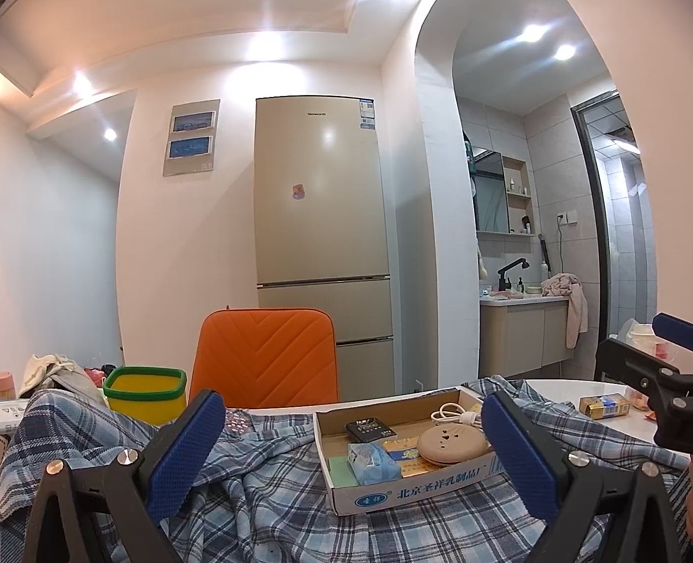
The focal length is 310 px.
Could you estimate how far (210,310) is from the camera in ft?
5.092

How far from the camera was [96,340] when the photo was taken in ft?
7.612

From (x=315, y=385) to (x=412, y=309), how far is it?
1140mm

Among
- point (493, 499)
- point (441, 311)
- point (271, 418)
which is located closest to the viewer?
point (493, 499)

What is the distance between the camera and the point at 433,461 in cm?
28.0

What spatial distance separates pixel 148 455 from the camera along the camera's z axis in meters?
0.065

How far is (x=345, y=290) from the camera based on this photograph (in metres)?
1.189

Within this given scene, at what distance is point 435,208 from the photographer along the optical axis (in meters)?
1.360

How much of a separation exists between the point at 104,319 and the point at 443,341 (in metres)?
3.251

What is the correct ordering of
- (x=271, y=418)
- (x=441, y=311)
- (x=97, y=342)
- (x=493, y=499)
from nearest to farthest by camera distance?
(x=493, y=499)
(x=271, y=418)
(x=441, y=311)
(x=97, y=342)

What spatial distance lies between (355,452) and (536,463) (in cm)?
29.2

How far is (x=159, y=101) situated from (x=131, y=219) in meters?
0.822

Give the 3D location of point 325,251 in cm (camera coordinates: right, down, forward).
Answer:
(-8.0, -11.4, 117.6)

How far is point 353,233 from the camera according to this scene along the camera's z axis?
1.201 metres

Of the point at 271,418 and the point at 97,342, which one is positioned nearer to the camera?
the point at 271,418

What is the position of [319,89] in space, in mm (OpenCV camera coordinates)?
(-179, -1246, 1697)

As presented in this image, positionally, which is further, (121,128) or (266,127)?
(121,128)

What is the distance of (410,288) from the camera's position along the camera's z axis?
164.2 centimetres

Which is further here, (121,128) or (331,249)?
(121,128)

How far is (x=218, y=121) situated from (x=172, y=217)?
64.7cm

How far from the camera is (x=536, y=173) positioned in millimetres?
2000

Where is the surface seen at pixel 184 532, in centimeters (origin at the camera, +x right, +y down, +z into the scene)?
(-14.9, 22.2, 17.5)

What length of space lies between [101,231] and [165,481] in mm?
3680
